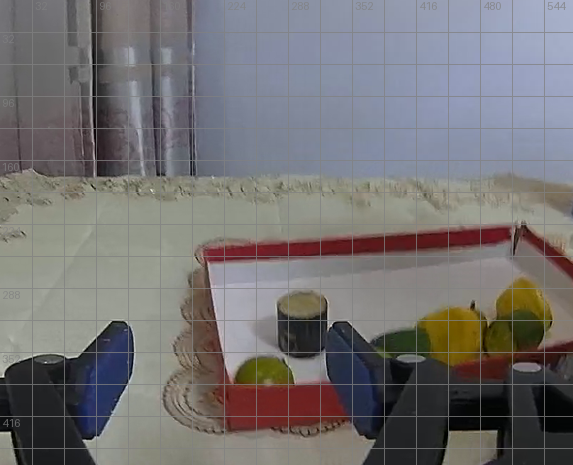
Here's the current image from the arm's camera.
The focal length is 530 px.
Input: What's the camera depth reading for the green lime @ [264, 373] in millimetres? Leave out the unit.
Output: 290
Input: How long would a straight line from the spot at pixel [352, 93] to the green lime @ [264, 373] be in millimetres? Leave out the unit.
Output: 1112
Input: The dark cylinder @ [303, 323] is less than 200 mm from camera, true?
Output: No.
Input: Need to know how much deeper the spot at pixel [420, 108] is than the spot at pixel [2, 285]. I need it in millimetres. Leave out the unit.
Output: 837
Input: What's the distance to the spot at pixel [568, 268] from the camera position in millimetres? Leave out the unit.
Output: 432
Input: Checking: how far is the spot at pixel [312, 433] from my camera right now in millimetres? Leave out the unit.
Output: 289
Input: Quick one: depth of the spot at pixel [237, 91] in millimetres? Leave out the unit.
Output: 1393
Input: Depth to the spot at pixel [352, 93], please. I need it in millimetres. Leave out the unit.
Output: 1300
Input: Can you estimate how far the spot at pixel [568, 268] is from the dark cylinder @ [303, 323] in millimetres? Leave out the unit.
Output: 262
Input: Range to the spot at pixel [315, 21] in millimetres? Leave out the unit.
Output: 1272
